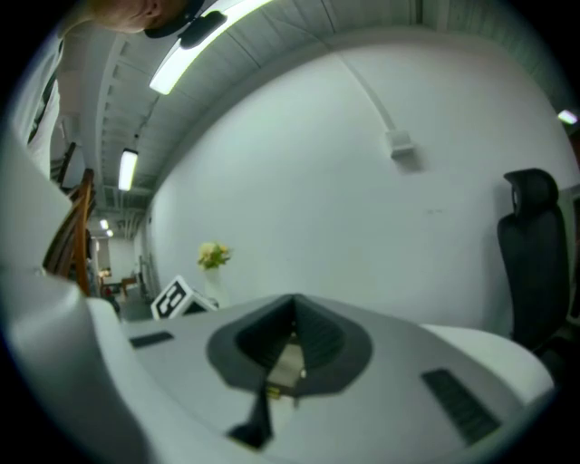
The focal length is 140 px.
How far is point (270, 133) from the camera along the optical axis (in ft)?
2.156

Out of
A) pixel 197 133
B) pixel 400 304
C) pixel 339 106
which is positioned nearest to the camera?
pixel 400 304

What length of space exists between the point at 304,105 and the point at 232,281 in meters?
1.066

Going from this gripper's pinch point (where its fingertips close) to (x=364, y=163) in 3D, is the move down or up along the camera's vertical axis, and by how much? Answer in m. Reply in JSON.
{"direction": "up", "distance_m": 0.297}

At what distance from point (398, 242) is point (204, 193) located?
3.996 ft

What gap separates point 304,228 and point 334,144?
0.375 meters

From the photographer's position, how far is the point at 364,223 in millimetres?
451

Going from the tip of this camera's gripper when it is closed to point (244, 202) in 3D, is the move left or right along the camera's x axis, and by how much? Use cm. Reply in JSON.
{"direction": "left", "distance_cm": 26.1}

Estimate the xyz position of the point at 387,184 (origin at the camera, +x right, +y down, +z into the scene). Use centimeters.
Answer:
(33.4, -15.6, 41.6)

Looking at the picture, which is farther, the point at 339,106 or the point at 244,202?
the point at 244,202

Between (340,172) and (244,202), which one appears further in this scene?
(244,202)

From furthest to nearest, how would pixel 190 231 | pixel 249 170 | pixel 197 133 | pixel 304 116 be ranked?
pixel 197 133
pixel 190 231
pixel 249 170
pixel 304 116

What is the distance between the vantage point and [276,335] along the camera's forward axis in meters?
0.083

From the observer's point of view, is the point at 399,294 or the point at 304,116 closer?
the point at 399,294

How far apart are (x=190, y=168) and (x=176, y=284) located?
146.5 centimetres

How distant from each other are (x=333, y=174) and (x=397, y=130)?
0.294 m

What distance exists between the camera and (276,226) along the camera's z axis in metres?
0.616

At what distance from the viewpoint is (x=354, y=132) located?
46.4 centimetres

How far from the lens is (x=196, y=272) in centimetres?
97.9

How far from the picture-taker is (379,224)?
42.8 centimetres

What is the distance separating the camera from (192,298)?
0.417 ft

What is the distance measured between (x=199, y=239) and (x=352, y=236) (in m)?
1.055

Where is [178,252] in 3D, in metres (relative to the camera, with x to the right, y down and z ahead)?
(-1.187, 0.249, 1.168)

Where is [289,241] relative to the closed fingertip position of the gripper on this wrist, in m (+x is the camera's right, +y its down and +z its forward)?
(-0.008, 0.003, 0.478)

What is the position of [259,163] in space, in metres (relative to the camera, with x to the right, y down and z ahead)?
(-0.179, -0.347, 0.678)

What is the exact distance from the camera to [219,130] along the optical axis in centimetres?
91.4

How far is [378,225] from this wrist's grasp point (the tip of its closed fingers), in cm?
44.8
